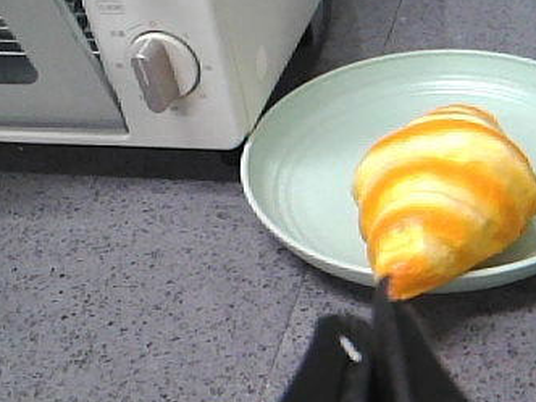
need width of the bread at (446, 189)
Options: 4.7 centimetres | 7.6 centimetres
Answer: 7.6 centimetres
which one is more distant the plate at (305, 149) or the bread at (446, 189)
Options: the bread | the plate
Answer: the plate
